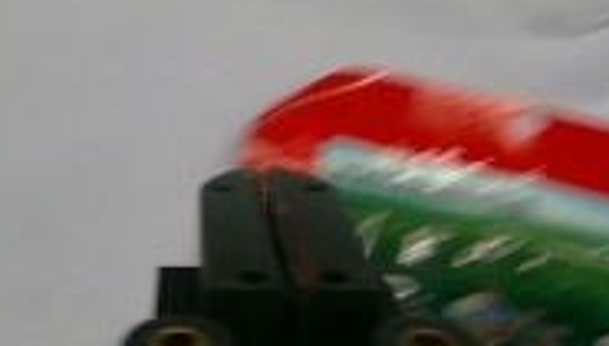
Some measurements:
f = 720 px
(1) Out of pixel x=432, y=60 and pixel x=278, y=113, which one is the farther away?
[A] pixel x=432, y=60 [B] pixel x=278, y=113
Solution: [A] pixel x=432, y=60
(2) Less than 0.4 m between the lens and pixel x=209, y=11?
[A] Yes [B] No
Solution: [A] Yes
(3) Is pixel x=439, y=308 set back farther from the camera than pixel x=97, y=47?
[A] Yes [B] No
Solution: [B] No
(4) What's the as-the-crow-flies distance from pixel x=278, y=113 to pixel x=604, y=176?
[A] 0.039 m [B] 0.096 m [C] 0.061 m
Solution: [B] 0.096 m
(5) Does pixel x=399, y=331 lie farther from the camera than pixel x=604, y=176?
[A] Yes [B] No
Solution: [B] No
